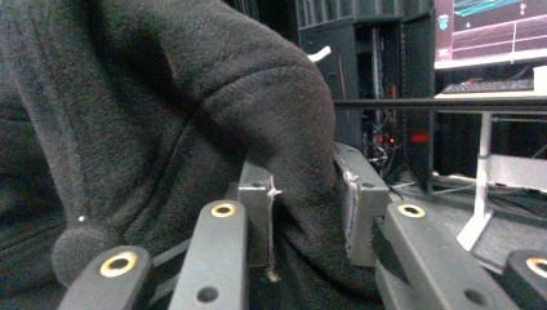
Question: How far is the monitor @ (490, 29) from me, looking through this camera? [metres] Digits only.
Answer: 1.18

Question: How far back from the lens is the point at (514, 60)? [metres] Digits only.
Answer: 1.16

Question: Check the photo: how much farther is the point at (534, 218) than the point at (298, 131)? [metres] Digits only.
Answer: 1.36

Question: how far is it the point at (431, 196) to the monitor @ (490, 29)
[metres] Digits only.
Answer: 0.95

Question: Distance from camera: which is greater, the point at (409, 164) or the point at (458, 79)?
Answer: point at (409, 164)

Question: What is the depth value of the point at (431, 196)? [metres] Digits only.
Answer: 1.71

